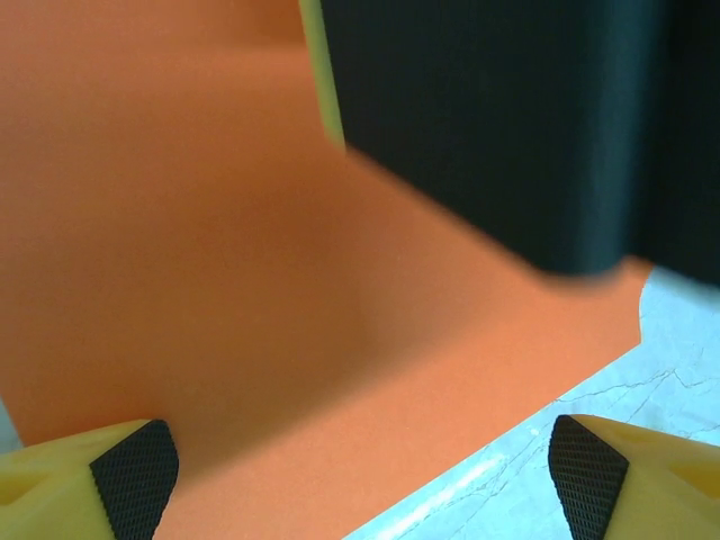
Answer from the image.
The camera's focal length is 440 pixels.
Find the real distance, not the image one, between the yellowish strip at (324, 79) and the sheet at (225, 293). 55 millimeters
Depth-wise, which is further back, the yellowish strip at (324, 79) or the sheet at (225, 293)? Probably the sheet.
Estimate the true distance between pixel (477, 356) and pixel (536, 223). roughly 97 millimeters
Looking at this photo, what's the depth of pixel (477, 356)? 133 millimeters.
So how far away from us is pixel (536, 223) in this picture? Approximately 43 millimeters.
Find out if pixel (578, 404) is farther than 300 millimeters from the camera No.
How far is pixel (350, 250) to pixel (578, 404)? roughly 110 millimeters
